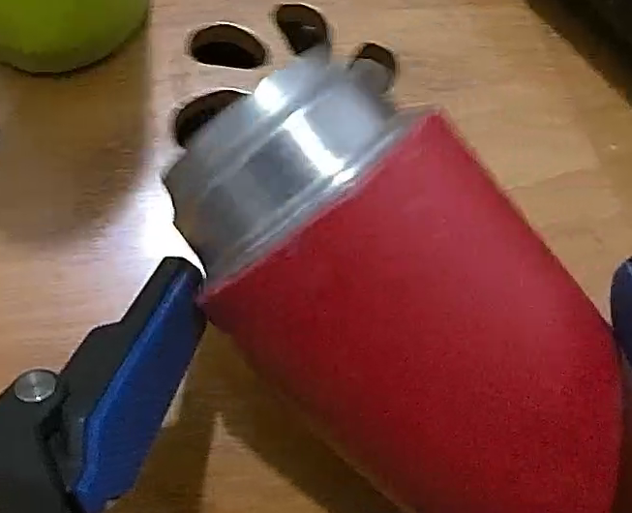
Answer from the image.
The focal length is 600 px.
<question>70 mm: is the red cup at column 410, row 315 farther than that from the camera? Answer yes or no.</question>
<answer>yes</answer>
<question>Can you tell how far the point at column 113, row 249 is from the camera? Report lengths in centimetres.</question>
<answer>approx. 16.4 cm</answer>
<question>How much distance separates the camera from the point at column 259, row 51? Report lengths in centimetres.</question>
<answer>approx. 19.5 cm</answer>
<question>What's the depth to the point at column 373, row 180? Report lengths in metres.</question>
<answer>approx. 0.091 m</answer>
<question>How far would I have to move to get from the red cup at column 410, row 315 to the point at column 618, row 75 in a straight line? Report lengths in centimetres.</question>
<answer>approx. 18.6 cm</answer>
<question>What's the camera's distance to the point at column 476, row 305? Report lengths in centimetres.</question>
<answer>approx. 9.6 cm</answer>
